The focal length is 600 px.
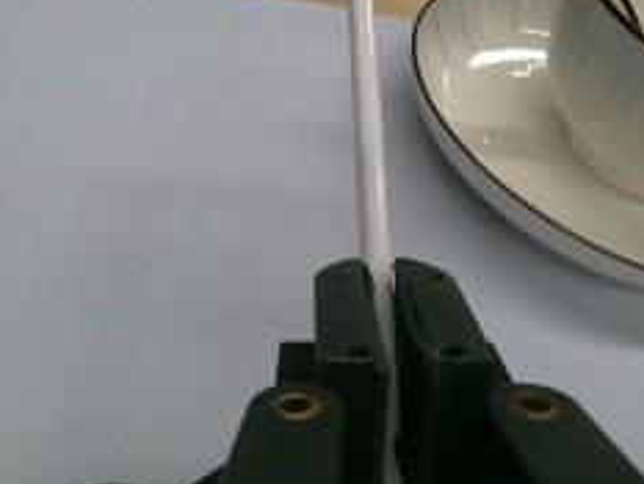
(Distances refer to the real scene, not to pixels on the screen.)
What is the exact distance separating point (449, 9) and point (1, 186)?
0.622ft

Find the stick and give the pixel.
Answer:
(366, 123)

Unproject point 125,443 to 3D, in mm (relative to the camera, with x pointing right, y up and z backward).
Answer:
(-49, -51, -147)

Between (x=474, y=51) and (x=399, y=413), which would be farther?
(x=474, y=51)

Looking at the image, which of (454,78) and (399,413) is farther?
(454,78)

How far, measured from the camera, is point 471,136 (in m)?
0.239

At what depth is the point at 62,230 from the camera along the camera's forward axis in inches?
7.17

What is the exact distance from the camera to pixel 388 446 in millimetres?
90

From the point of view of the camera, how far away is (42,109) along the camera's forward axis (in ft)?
0.699

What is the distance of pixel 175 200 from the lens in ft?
0.654

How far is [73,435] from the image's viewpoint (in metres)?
0.145

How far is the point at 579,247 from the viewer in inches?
7.25

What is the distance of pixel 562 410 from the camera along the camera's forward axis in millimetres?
70

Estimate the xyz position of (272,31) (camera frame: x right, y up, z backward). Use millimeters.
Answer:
(-22, 93, -271)

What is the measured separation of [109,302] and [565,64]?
6.68 inches

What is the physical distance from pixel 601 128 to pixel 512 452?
0.171m

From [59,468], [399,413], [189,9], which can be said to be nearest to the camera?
[399,413]

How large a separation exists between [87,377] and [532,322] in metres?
0.139
